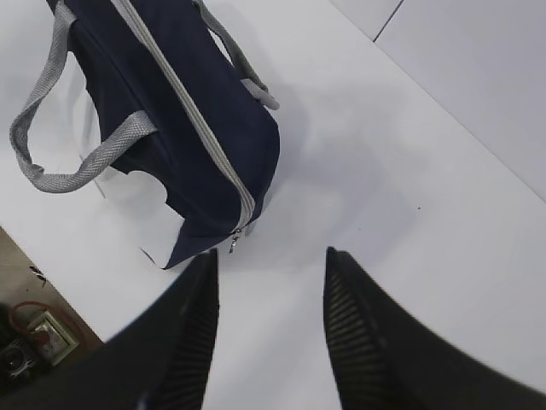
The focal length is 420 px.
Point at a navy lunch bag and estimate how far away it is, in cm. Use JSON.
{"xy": [183, 120], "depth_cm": 33.4}
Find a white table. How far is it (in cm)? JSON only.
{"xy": [401, 171], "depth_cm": 61.7}
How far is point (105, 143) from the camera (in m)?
0.317
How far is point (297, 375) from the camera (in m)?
0.468
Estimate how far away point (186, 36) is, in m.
0.345
